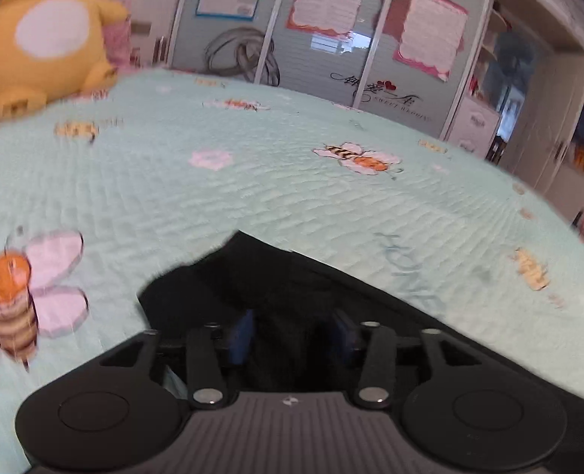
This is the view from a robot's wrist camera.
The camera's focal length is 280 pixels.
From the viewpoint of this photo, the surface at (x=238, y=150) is 0.354 meters away.
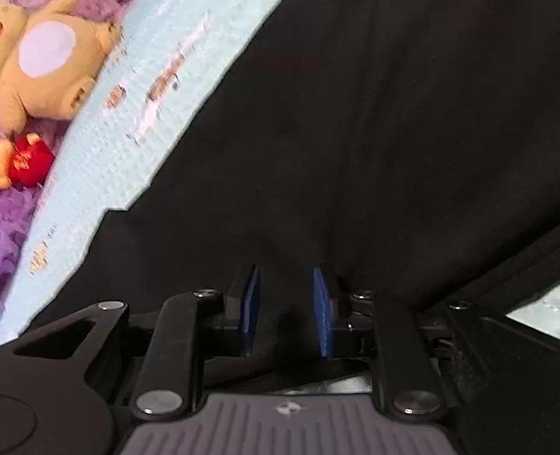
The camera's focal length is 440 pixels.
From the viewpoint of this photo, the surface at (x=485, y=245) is 0.121 meters away.
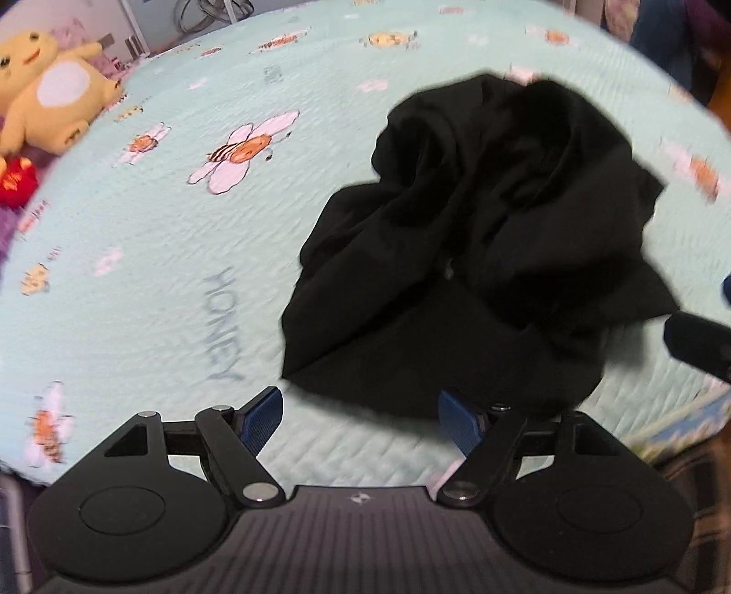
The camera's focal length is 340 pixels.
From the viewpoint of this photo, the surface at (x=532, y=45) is 0.538 meters away.
